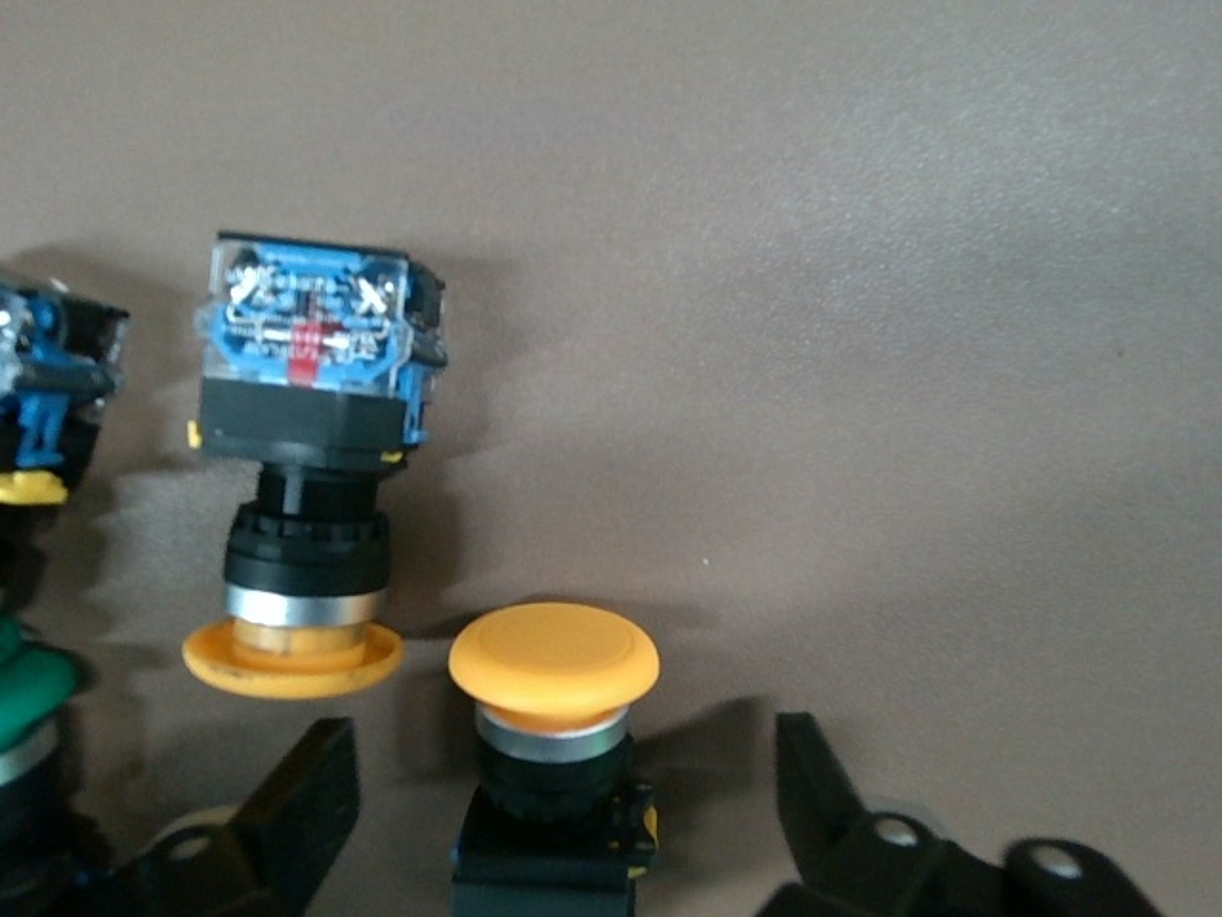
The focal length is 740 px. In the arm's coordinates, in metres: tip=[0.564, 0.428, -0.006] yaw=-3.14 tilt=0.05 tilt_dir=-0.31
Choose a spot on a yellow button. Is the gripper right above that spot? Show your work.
Yellow button: pixel (550, 713)
Where the gripper would land: (566, 730)
Gap right in the image ~ 0.001 m
Gap up in the image ~ 0.019 m
Image right, in the arm's axes = (cos(yaw), sin(yaw)) = (cos(-3.14), sin(-3.14)) = (-1.000, -0.002)
Image up, in the arm's axes = (-sin(yaw), cos(yaw)) = (0.002, -1.000)
Move = gap right * image right + gap up * image up = 0.001 * (-1.000, -0.002) + 0.019 * (0.002, -1.000) = (-0.001, -0.019) m
Target = tip + move = (0.564, 0.428) + (-0.001, -0.019) = (0.563, 0.409) m
Length of the move = sqrt((-0.001)**2 + (-0.019)**2) = 0.019 m
Lined up (within 0.02 m)? 0.019 < 0.02, so yes
